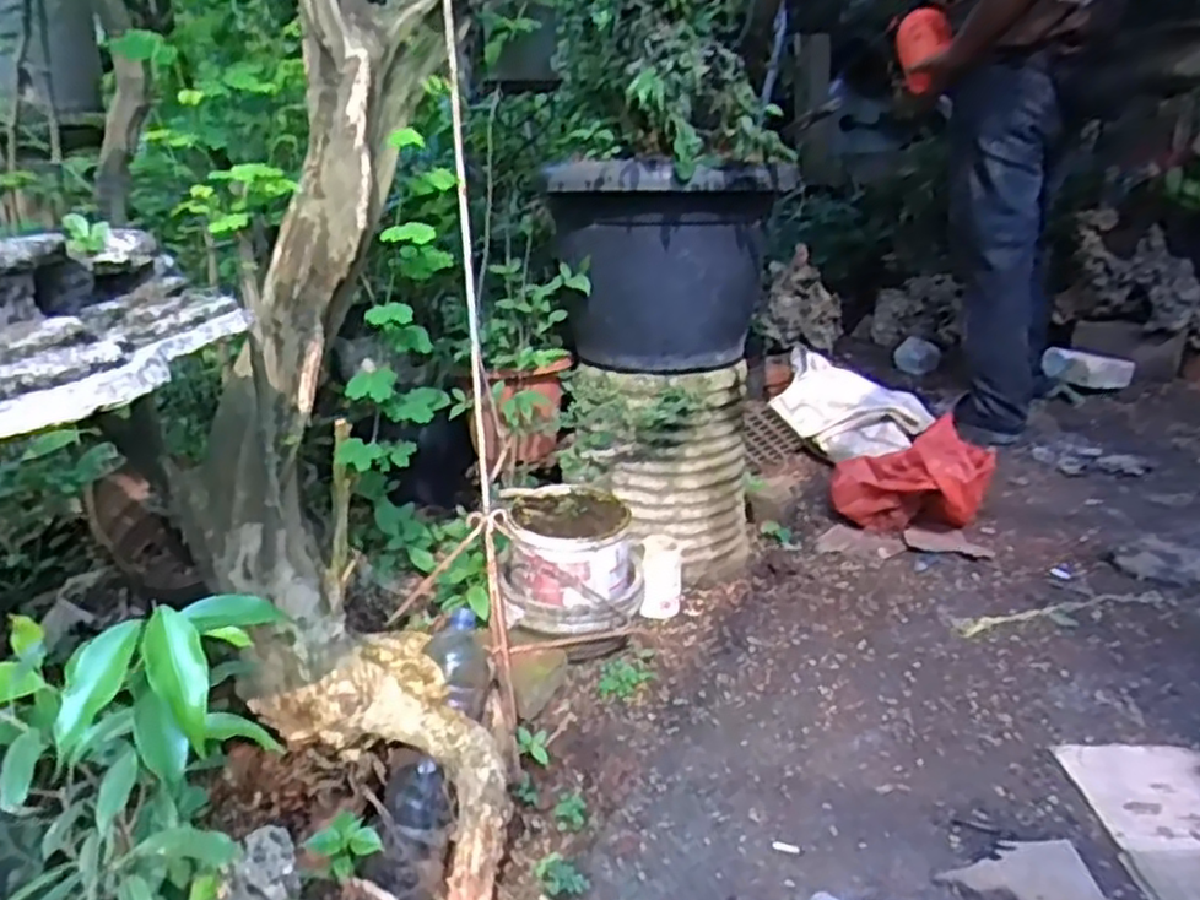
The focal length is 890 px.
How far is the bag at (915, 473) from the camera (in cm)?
171.7
